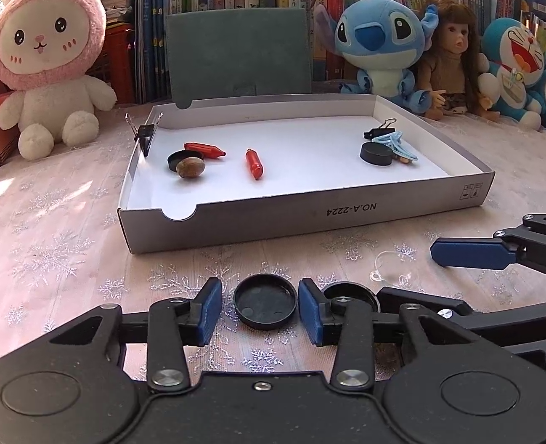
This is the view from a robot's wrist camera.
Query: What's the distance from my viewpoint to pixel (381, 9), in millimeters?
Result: about 364 mm
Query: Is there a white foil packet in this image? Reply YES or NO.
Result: NO
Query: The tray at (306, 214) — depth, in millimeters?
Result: about 199 mm
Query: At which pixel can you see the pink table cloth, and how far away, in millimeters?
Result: (33, 248), 184 mm
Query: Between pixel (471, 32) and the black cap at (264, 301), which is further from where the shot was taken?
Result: pixel (471, 32)
